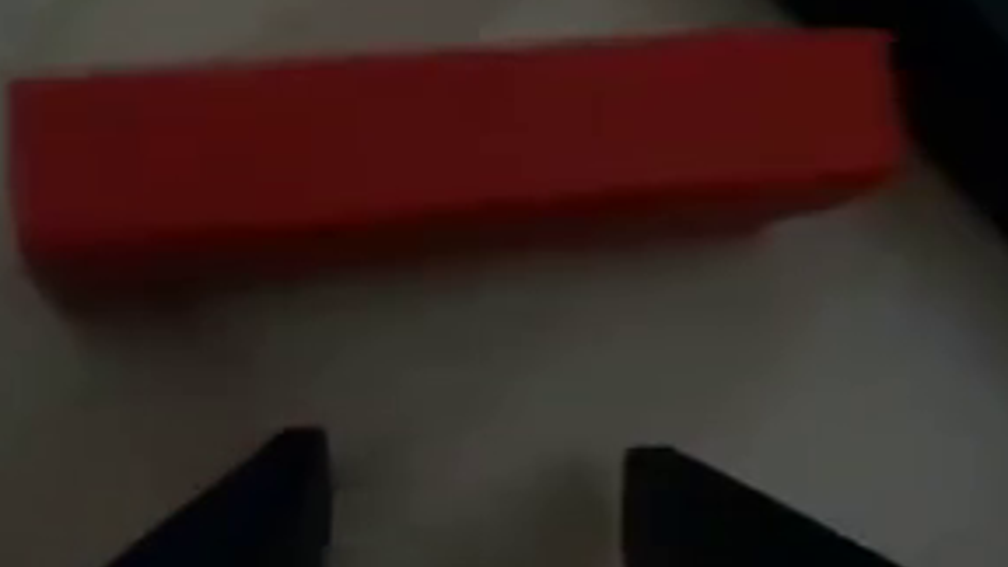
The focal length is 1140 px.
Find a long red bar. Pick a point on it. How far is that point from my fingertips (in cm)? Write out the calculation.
Where the fingertips would meet: at (489, 481), depth ≈ 10.9 cm
Long red bar: at (456, 152), depth ≈ 10.0 cm
Ahead = object depth − fingertip depth = 10.0 − 10.9 = -0.9 cm
Right of the fingertips ≈ -0.4 cm
Down from the fingertips ≈ -3.0 cm
Straight-line distance = √(ahead² + right² + down²) = √((-0.9)² + (-0.4)² + (-3.0)²) = 3.2 cm
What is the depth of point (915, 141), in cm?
12.4
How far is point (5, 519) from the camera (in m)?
0.11
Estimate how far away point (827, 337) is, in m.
0.12
